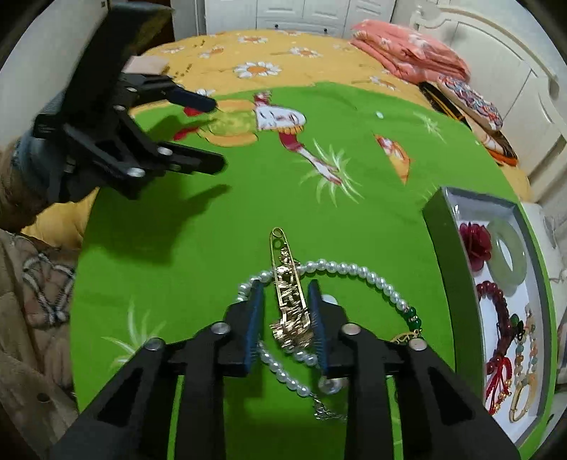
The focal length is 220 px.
1. I want to know how far the surface at (x=262, y=282) is from the camera.
13.2 cm
2. I want to know how far the surface at (x=332, y=108) is from the camera.
24.0 cm
3. I want to know how far the surface at (x=133, y=315) is from the camera.
11.6 cm
4. I want to know how far the surface at (x=270, y=170) is from the camera.
18.1 cm
5. I want to know how far the surface at (x=219, y=162) is from the camera.
15.2 cm
